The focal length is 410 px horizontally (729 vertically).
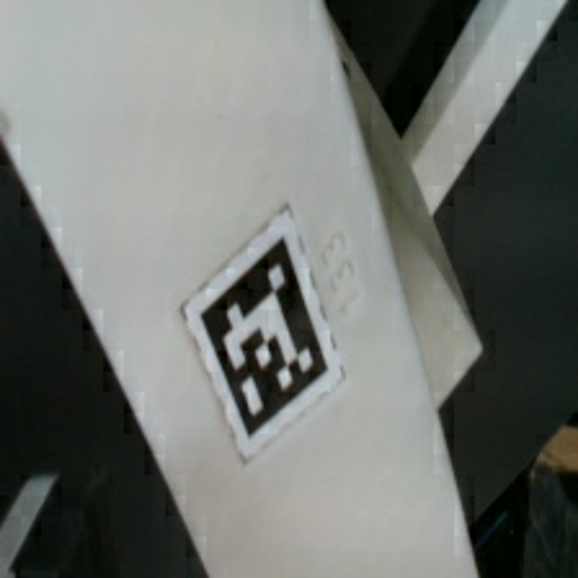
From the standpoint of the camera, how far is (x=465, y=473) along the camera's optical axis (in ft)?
0.979

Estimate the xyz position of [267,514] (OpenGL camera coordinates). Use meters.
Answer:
(-0.006, -0.030, -0.096)

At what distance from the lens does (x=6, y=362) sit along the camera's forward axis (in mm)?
290

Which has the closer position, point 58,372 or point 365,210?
point 365,210

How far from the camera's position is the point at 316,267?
8.2 cm

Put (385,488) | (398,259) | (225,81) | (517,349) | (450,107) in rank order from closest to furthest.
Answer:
(225,81)
(385,488)
(398,259)
(450,107)
(517,349)

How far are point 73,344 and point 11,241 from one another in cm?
5.3

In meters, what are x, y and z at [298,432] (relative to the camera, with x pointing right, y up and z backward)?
(0.001, -0.019, -0.091)

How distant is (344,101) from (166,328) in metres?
0.044

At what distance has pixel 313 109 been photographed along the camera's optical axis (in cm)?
7.5

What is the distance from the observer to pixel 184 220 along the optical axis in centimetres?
8.0

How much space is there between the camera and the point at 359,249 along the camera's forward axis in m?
0.081

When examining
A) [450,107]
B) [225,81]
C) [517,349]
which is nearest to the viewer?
[225,81]

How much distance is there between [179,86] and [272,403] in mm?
41

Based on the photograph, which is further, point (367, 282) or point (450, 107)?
point (450, 107)

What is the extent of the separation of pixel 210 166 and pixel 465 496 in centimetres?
28.7

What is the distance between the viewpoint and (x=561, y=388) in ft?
0.916

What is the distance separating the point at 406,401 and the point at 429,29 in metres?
0.173

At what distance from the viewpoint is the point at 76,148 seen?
0.077 m

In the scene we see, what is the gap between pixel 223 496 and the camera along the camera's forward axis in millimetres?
94

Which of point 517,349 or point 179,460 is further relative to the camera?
point 517,349

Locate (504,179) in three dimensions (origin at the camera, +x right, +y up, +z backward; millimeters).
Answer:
(126, 35, -245)
